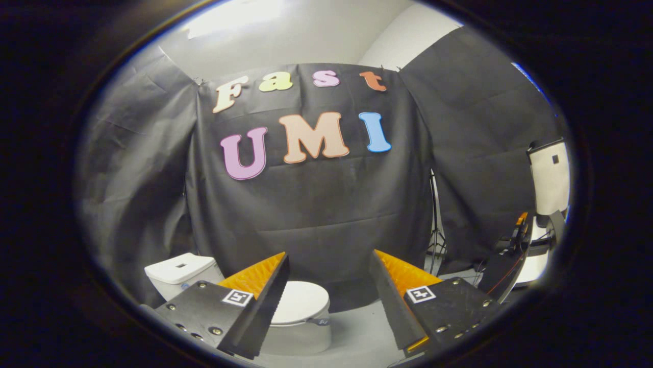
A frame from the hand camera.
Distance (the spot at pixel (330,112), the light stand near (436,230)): 110.9 centimetres
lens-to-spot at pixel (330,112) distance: 93.5 centimetres
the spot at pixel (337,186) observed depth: 88.7 centimetres
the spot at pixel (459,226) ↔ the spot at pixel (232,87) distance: 196.0 centimetres
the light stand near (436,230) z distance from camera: 91.6 centimetres
